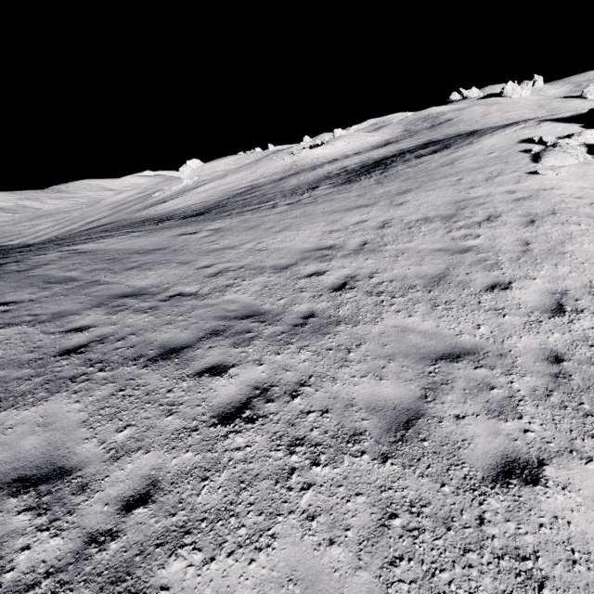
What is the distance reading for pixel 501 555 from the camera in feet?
8.13

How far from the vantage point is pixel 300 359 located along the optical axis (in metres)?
5.01

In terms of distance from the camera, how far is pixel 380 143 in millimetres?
41406

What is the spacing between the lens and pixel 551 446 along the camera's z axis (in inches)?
128

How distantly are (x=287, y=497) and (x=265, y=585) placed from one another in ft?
2.31

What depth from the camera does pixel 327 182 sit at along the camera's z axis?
21203mm

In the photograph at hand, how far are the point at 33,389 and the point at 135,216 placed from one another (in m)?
38.3

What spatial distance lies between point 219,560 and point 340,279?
5.94 m

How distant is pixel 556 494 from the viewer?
2846 millimetres

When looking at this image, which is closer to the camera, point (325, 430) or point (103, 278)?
point (325, 430)

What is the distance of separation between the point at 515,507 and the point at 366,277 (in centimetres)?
527

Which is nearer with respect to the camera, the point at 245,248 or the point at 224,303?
the point at 224,303

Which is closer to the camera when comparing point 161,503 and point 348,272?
point 161,503

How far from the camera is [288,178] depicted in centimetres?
3281

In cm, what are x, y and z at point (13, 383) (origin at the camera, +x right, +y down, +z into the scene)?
(-487, 149, 510)

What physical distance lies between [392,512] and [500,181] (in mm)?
13007

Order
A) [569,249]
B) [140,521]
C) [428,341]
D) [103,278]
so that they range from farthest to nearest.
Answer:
[103,278]
[569,249]
[428,341]
[140,521]

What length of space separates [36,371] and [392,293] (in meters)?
7.10

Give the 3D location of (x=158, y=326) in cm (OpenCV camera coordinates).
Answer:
(-309, 65, 661)

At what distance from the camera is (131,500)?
3.15 m

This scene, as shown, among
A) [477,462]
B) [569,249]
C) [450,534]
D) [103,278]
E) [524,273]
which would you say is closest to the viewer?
[450,534]

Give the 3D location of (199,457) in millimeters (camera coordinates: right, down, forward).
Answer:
(-1167, 1908, 3539)

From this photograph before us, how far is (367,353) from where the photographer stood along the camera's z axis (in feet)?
16.5
